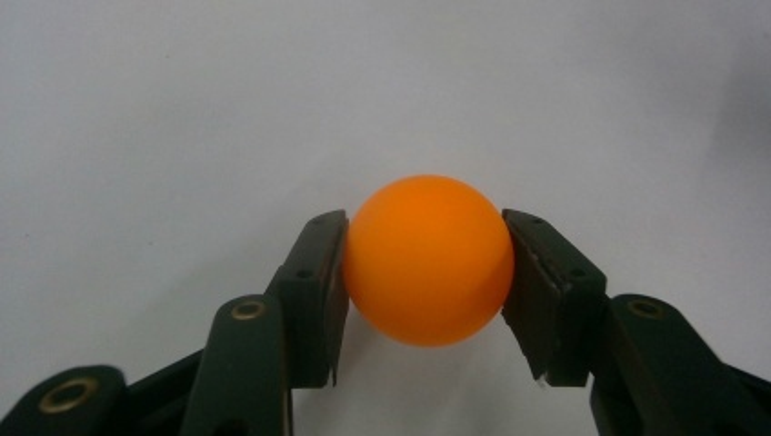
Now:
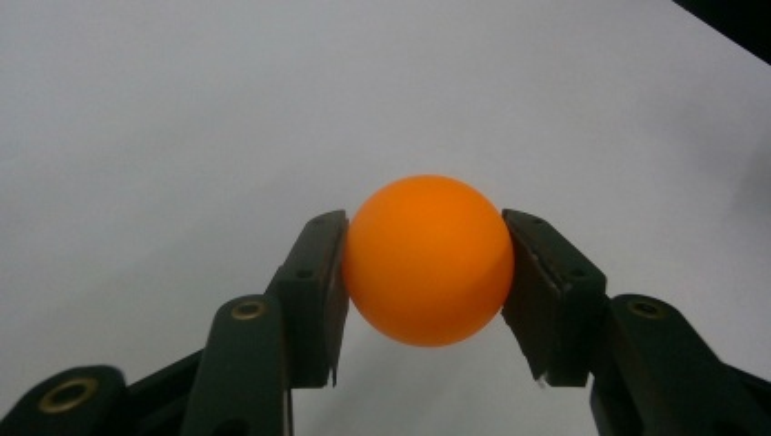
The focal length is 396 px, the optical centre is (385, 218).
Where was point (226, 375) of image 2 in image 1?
on the gripper
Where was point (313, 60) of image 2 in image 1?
[65, 40]
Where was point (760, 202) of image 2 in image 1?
[747, 141]
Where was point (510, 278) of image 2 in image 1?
on the gripper
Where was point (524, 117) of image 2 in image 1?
[410, 75]
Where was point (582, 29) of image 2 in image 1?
out of view
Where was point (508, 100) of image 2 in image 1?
[384, 56]
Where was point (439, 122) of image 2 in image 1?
[274, 105]
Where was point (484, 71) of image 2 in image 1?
[348, 19]
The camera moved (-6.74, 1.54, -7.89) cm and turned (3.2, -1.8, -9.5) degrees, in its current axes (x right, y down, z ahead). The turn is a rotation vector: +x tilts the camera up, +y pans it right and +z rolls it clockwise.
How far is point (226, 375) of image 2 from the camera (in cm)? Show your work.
Match in image 1: it moves with the camera, so can't triangulate
Depth ≈ 5.4 cm
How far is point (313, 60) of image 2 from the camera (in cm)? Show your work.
Match in image 1: (65, 40)
Lens distortion: small
Without the rotation = (65, 40) rotated by (-3.2, 1.8, 9.5) degrees = (123, 23)
Shift in x = 123 - 313 = -190 px
Pixels from centre = 123 - 385 = -262 px
Depth = (focal length × move right - pixels from centre × move ahead) / shift = (396 × (-6.74) - (-262) × (-7.89)) / (-190) = (-2669.04 - 2067.18) / (-190) = -4736.22 / (-190) = 24.9 cm
